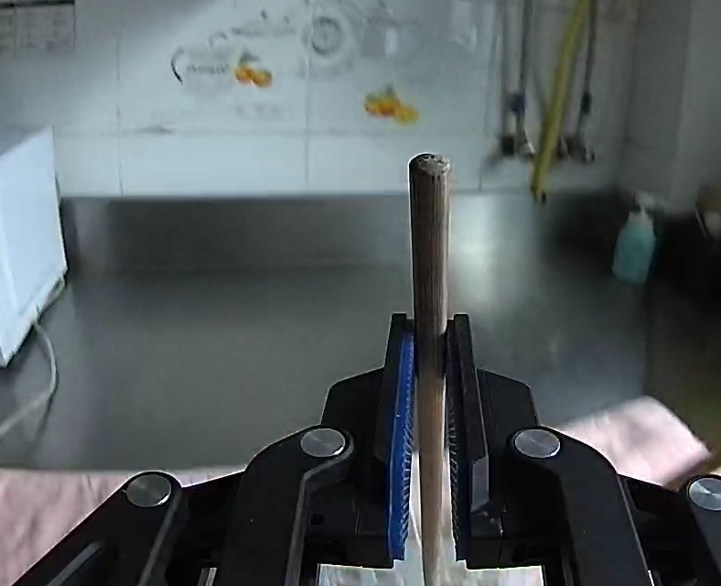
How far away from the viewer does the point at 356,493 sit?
0.082 m

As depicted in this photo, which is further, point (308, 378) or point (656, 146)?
point (656, 146)

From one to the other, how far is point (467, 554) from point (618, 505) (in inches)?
0.87

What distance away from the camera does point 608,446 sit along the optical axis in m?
0.548

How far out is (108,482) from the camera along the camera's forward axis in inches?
19.08

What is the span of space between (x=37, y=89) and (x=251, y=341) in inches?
22.04

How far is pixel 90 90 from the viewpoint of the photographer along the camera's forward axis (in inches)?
32.35

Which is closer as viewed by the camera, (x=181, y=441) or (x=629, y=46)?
(x=181, y=441)

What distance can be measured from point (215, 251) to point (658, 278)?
82.3 cm

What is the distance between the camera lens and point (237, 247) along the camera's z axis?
97.6 cm

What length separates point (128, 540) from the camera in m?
0.067

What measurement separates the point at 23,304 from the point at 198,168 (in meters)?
0.386

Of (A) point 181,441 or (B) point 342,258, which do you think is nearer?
(A) point 181,441

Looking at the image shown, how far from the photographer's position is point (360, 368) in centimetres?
71.7

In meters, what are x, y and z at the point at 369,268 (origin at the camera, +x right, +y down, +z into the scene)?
(0.015, -0.043, 1.004)

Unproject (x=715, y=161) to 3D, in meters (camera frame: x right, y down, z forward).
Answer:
(0.708, -0.241, 0.945)

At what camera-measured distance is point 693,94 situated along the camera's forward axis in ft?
2.857
